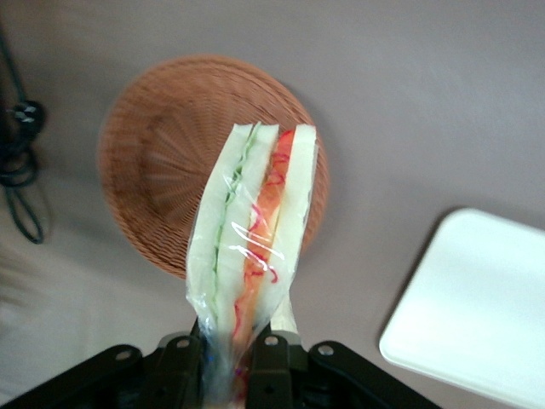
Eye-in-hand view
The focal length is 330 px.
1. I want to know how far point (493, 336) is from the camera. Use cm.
47.7 centimeters
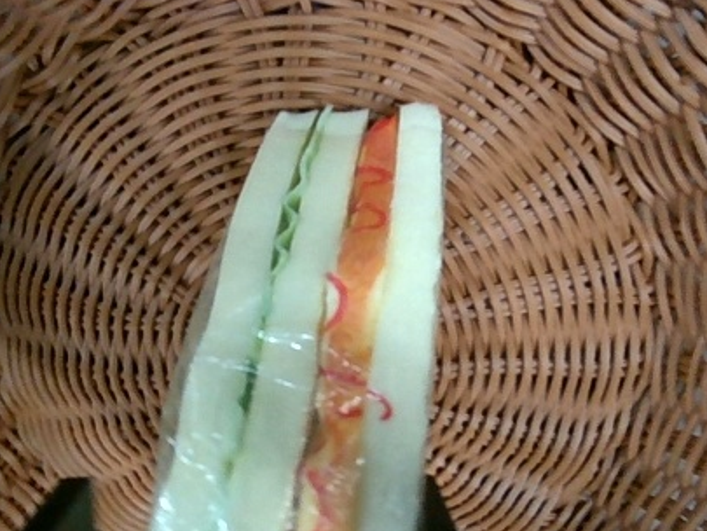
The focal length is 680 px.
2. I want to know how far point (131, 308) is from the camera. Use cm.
22.5 centimeters
